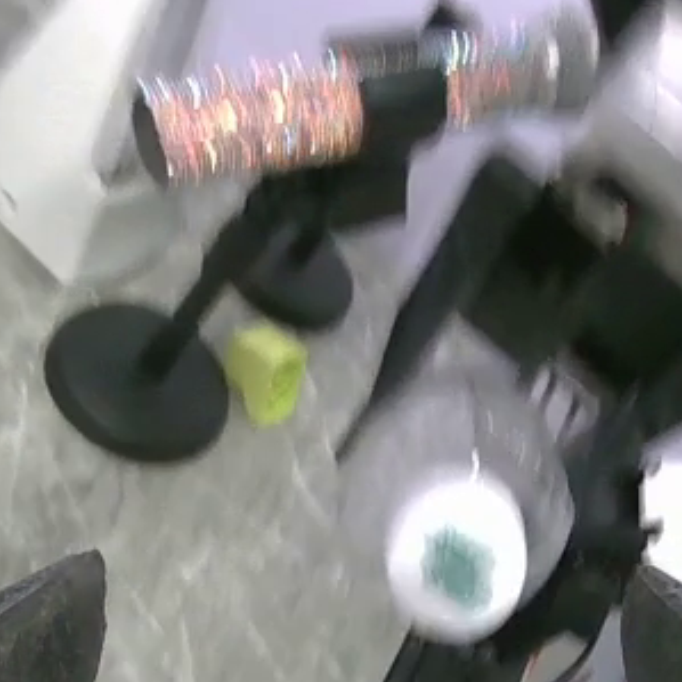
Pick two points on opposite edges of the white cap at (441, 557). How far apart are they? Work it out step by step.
Physical span ≈ 2.8 cm
Edges: (386, 557), (525, 557)
Apparent span = 525 - 386 = 139 px
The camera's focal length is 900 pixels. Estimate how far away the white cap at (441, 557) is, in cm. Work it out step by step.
Distance = focal length * physical span / apparent span = 900 * 2.8 / 139 = 18.1 cm
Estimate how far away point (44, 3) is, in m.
0.645
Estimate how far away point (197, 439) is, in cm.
51.7
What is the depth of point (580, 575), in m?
0.491
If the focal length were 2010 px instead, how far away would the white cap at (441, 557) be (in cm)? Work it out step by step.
Distance = focal length * physical span / apparent span = 2010 * 2.8 / 139 = 40.5 cm
